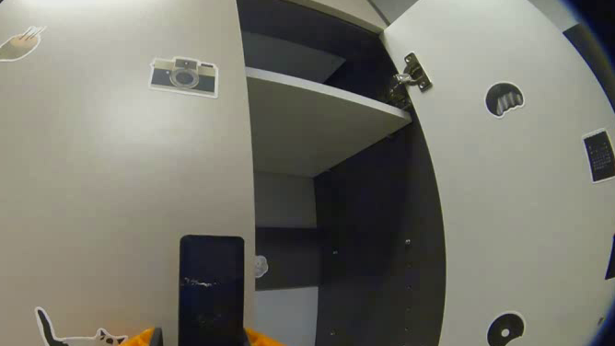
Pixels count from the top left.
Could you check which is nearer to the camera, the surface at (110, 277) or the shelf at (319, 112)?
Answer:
the surface at (110, 277)
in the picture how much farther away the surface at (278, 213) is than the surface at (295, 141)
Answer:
11.5 centimeters
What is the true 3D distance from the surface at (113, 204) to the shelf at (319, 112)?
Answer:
26.2 centimeters
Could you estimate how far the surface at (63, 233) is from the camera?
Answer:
10.9 centimeters
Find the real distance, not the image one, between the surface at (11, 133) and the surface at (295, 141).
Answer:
34.4 centimeters
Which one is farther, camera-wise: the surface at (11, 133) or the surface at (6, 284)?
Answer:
the surface at (11, 133)
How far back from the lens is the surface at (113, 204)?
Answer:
13.0 centimeters
